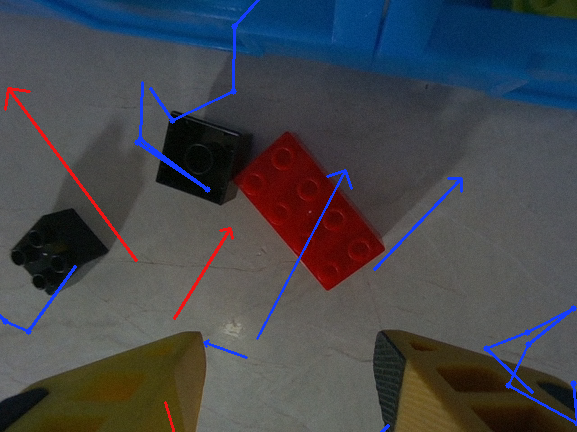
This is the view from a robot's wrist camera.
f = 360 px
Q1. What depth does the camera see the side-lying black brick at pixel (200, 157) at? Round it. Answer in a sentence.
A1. The range from the camera to the side-lying black brick at pixel (200, 157) is 15 cm.

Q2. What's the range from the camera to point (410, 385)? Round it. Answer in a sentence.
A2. From where the picture was taken, point (410, 385) is about 7 cm away.

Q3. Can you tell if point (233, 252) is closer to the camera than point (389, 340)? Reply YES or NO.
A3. NO

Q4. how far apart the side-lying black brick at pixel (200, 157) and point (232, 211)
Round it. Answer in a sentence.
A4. The segment joining the side-lying black brick at pixel (200, 157) and point (232, 211) has a length of 3 cm.

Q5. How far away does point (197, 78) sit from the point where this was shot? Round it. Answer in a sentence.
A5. Seen from the camera, point (197, 78) lies at a depth of 16 cm.

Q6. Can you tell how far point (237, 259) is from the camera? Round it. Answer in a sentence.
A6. Looking through the camera, point (237, 259) is about 18 cm away.

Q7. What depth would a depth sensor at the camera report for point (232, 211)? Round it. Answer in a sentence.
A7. Point (232, 211) sits 17 cm from the camera.

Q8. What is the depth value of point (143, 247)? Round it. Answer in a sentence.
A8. Point (143, 247) appears at a camera distance of 19 cm.

